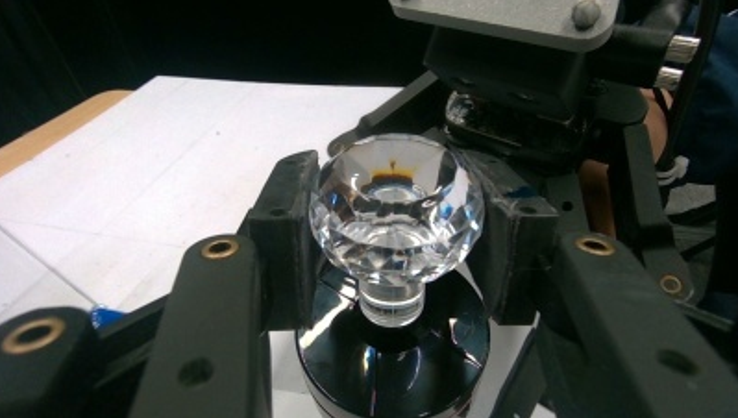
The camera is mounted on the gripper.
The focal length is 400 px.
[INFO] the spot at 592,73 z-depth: 11.5 centimeters
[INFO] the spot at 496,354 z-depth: 20.4 centimeters
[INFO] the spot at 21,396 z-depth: 4.5 centimeters
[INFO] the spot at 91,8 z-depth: 111.1 centimeters
